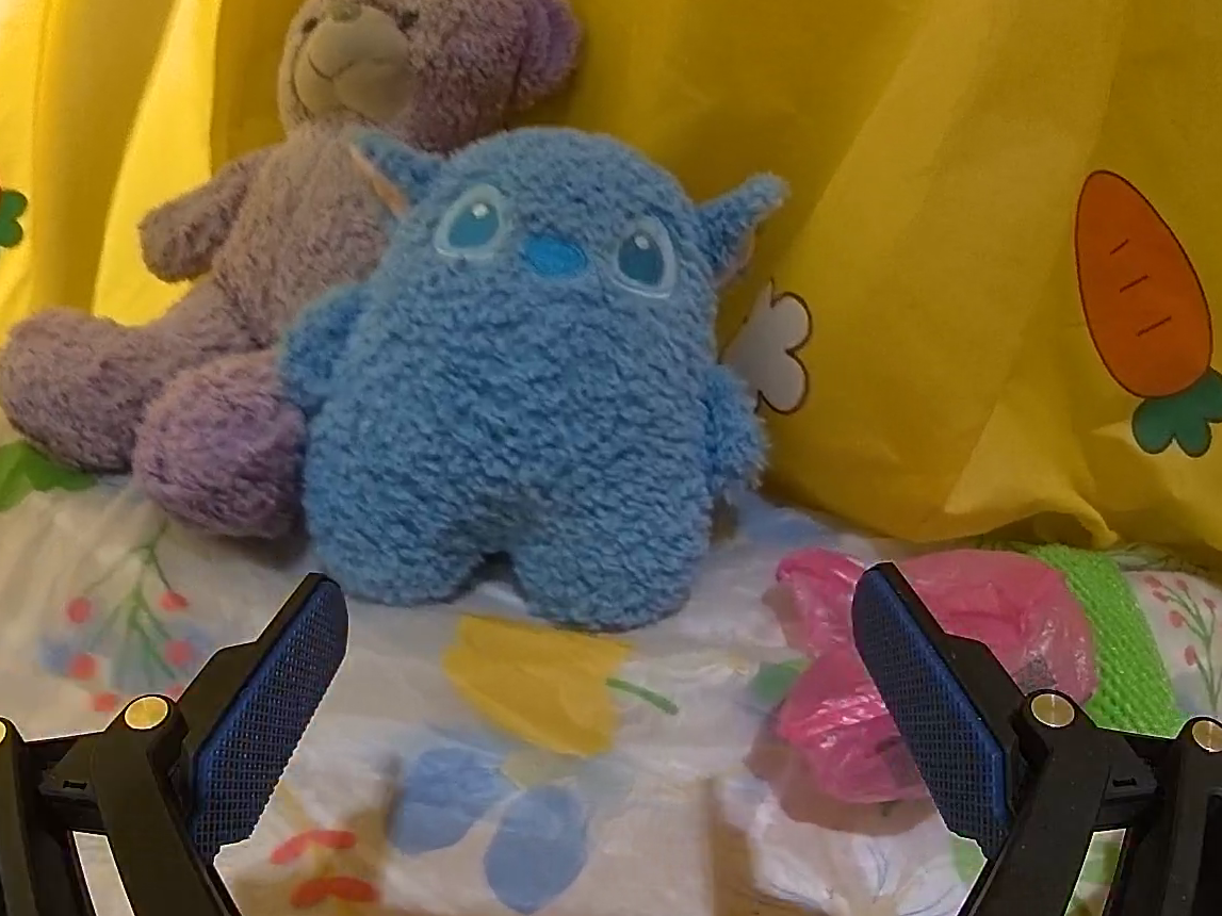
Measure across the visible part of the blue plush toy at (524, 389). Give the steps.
Real span ≈ 17.8 cm
Opposite edges: (503, 559), (557, 129)
Apparent span = √((557 - 503)² + (559 - 129)²) = 433 px
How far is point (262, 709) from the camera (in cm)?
7.7
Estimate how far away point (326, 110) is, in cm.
33.2
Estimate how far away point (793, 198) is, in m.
0.27
